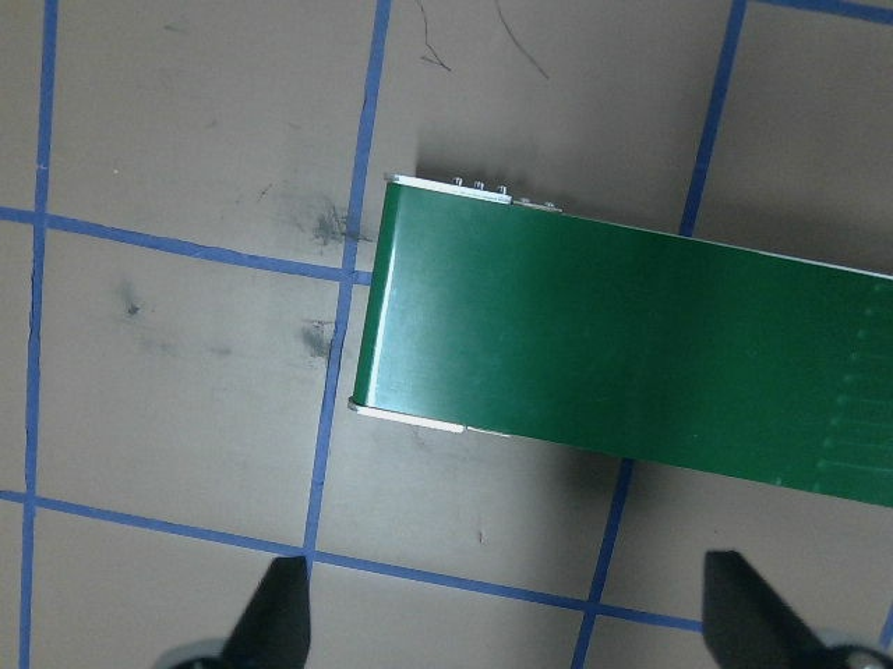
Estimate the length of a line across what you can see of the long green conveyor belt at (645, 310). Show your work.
Real size ≈ 14.6 cm
Endpoints: (620, 454), (660, 233)
Size in the image = √((660 − 620)² + (454 − 233)²) = 225 px
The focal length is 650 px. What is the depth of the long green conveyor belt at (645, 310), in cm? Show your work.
Depth = focal length × real size / size in the image = 650 × 14.6 / 225 = 42.2 cm
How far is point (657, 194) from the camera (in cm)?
46.5
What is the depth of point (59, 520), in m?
0.543
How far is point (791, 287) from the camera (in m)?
0.403
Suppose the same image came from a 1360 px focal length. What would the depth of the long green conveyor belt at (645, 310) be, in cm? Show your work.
Depth = focal length × real size / size in the image = 1360 × 14.6 / 225 = 88.2 cm
